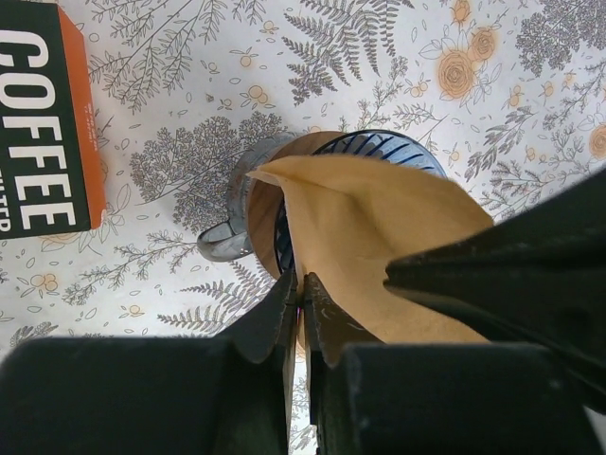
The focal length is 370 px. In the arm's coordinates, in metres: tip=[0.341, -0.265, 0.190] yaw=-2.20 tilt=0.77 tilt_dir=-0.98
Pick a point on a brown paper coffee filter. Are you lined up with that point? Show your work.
Brown paper coffee filter: pixel (363, 213)
Where the gripper would land, going straight down: (299, 278)
Error right in the image: about 0.037 m
Error up in the image: about 0.023 m
Image right, in the arm's axes = (cos(yaw), sin(yaw)) = (cos(-2.20), sin(-2.20)) = (-0.589, -0.808)
Image up, in the arm's axes = (-sin(yaw), cos(yaw)) = (0.808, -0.589)
Move = error right * image right + error up * image up = 0.037 * (-0.589, -0.808) + 0.023 * (0.808, -0.589) = (-0.003, -0.043) m
Goal = tip + move = (0.341, -0.265) + (-0.003, -0.043) = (0.338, -0.308) m
Distance to move = sqrt((-0.003)^2 + (-0.043)^2) = 0.043 m
Lined up (within 0.02 m)? 0.043 >= 0.02, so no
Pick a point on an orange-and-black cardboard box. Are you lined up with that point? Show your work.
Orange-and-black cardboard box: pixel (51, 177)
Where the gripper would land, going straight down: (299, 278)
Error right in the image: about -0.116 m
Error up in the image: about 0.038 m
Image right, in the arm's axes = (cos(yaw), sin(yaw)) = (cos(-2.20), sin(-2.20)) = (-0.589, -0.808)
Image up, in the arm's axes = (-sin(yaw), cos(yaw)) = (0.808, -0.589)
Move = error right * image right + error up * image up = -0.116 * (-0.589, -0.808) + 0.038 * (0.808, -0.589) = (0.099, 0.071) m
Goal = tip + move = (0.341, -0.265) + (0.099, 0.071) = (0.440, -0.194) m
Distance to move = sqrt(0.099^2 + 0.071^2) = 0.122 m
Lined up (within 0.02 m)? 0.122 >= 0.02, so no
